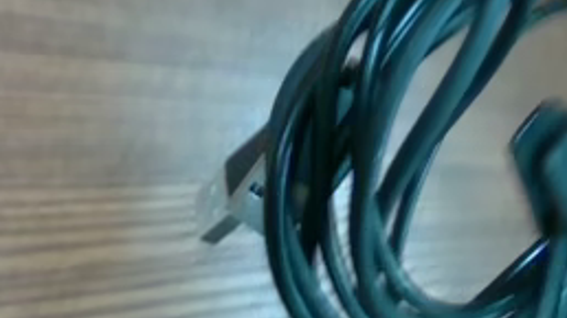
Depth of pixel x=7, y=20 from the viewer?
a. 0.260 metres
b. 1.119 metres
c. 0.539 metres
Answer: a
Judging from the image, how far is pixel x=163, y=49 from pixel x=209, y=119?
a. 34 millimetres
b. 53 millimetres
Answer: a
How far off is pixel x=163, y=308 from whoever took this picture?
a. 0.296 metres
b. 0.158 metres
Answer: a
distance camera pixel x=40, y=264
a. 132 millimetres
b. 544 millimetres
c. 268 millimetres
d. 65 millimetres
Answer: c
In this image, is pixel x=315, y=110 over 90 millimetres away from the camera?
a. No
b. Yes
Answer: b
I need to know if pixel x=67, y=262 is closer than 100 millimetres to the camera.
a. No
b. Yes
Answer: a
